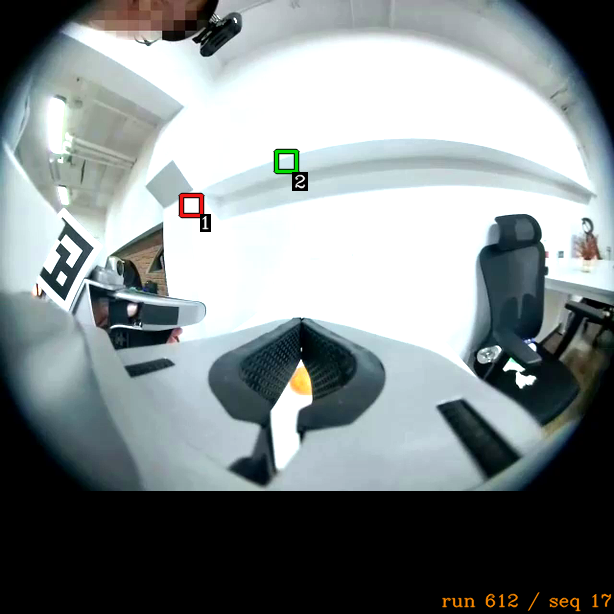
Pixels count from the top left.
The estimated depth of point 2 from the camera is 0.57 m.
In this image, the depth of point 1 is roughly 0.65 m.
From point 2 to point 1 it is 0.56 m.
